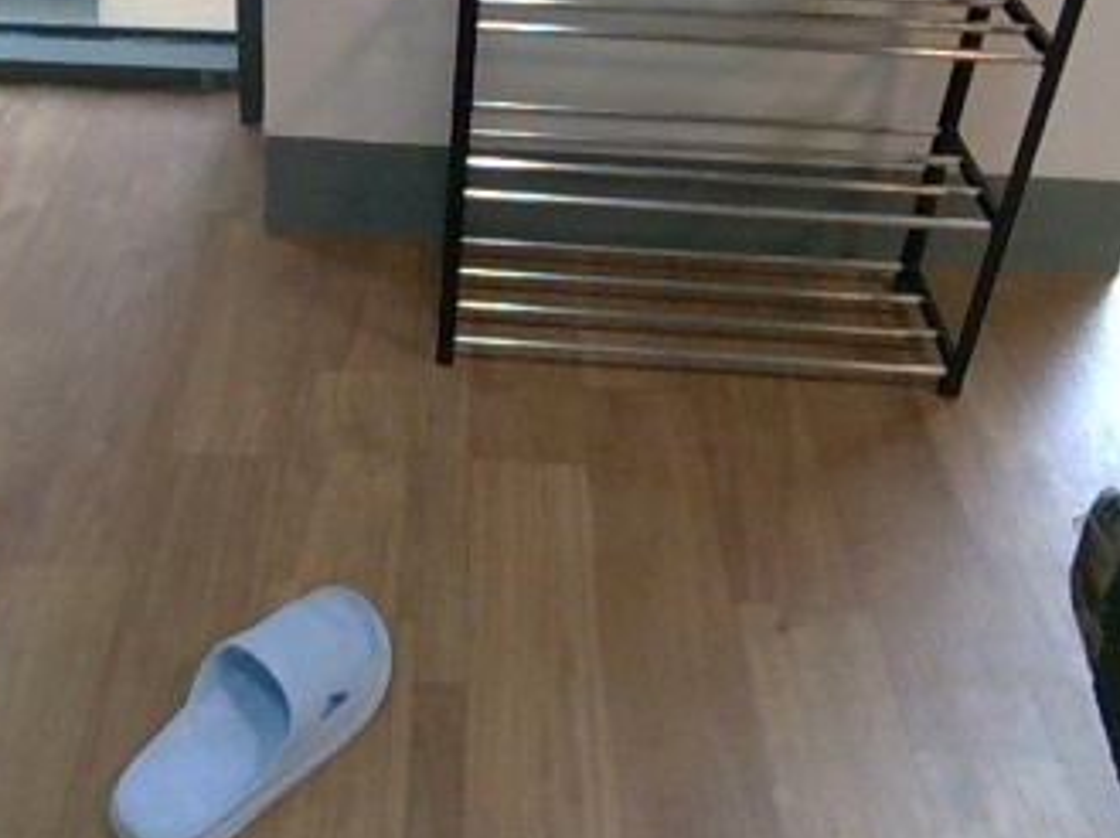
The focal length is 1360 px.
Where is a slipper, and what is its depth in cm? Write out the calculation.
Position in the image: (291, 693)
Opposite edges: (113, 834), (375, 617)
Size in the image = √((375 - 113)² + (834 - 617)²) = 340 px
Real size ≈ 20.4 cm
Distance = focal length × real size / size in the image = 1360 × 20.4 / 340 = 81.6 cm
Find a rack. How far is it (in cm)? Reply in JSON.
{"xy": [645, 304], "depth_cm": 129.9}
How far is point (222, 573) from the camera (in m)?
0.997
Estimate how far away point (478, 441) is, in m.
1.122
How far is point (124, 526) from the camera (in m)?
1.037
